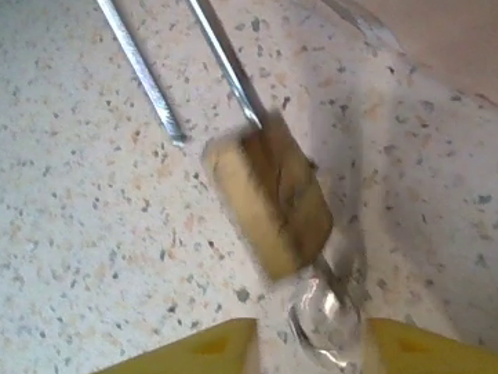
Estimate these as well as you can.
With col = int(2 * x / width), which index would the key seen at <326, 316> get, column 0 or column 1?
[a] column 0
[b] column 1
[b] column 1
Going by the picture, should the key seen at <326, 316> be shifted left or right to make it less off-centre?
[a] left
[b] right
[a] left
